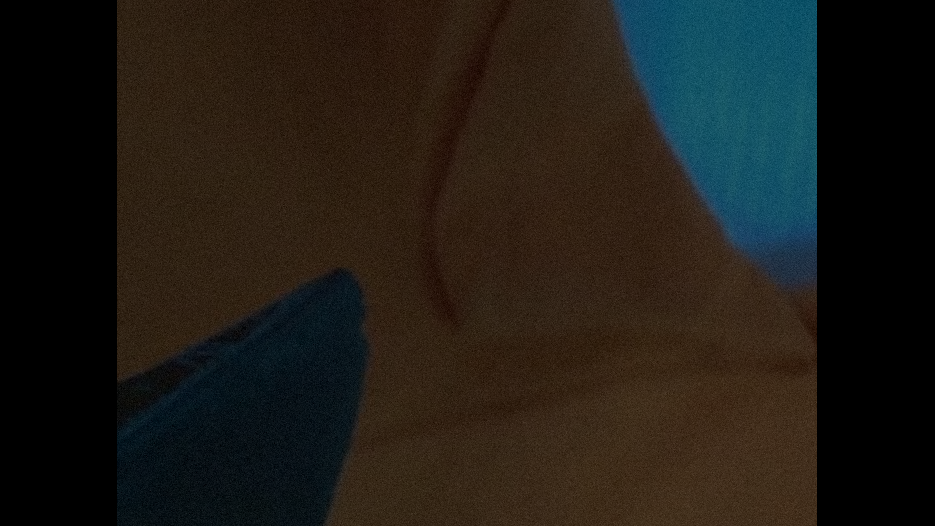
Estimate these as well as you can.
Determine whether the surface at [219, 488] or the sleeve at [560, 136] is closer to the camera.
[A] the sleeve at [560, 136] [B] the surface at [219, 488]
[B]
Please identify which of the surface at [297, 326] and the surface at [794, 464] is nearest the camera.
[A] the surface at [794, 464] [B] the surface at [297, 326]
[B]
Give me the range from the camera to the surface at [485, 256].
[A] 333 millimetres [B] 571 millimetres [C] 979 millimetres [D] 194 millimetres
[D]
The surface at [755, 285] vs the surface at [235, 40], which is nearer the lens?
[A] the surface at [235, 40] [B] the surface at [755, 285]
[A]
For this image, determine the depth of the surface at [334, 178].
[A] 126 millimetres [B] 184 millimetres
[B]
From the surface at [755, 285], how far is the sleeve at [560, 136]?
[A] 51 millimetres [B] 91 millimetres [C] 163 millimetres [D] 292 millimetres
[A]
